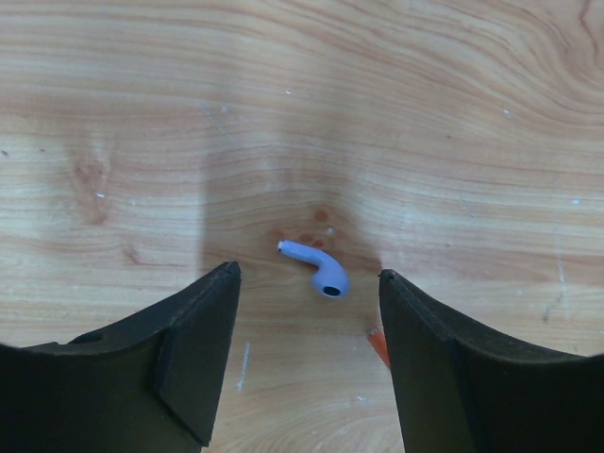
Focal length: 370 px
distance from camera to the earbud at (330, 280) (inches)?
5.8
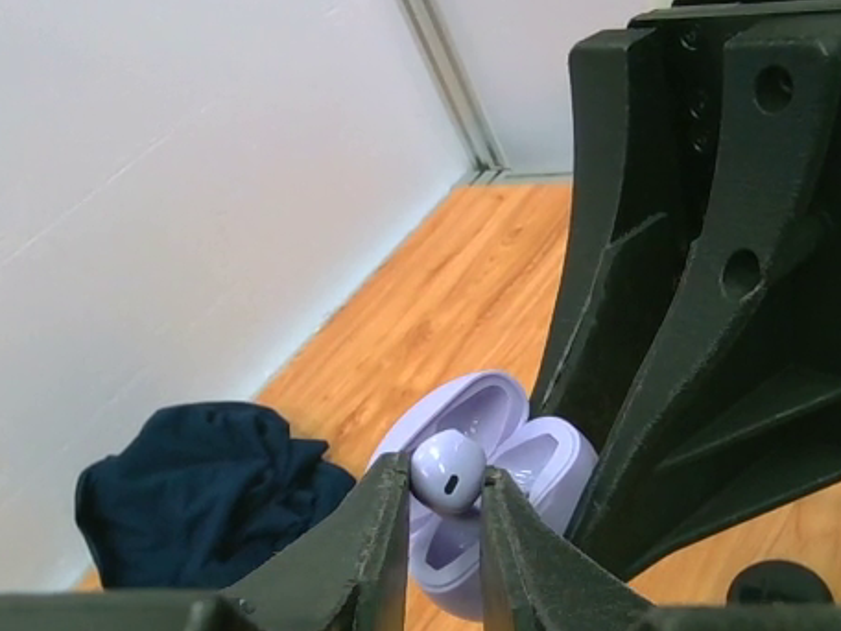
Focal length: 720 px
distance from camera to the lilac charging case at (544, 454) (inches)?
6.3
